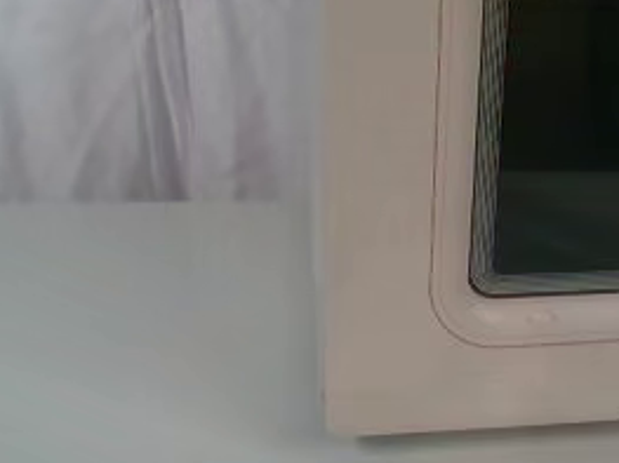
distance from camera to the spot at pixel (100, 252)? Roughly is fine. 0.57m
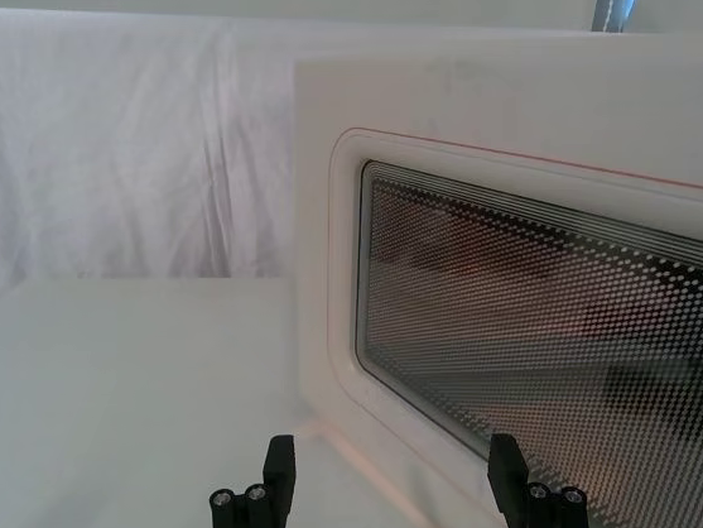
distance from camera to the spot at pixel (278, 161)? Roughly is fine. 0.66m
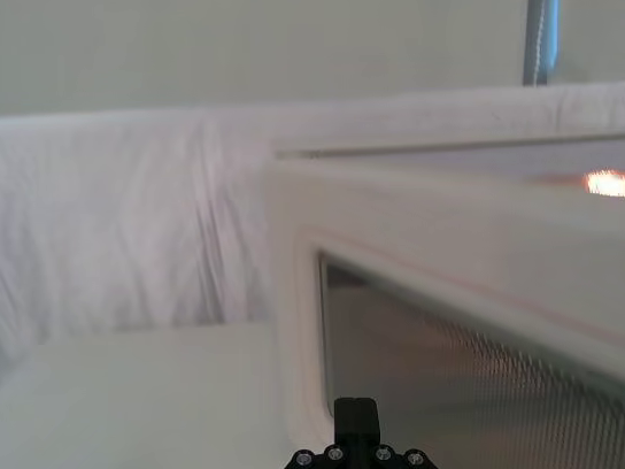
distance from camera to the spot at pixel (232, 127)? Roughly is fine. 0.66m
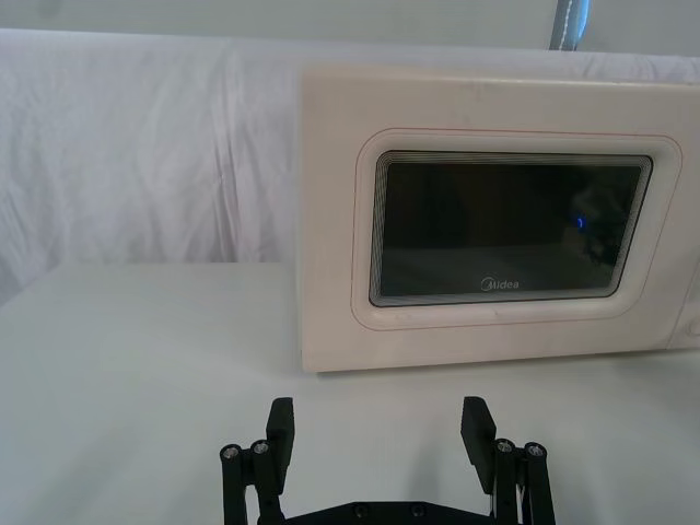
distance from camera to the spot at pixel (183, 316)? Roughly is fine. 0.48m
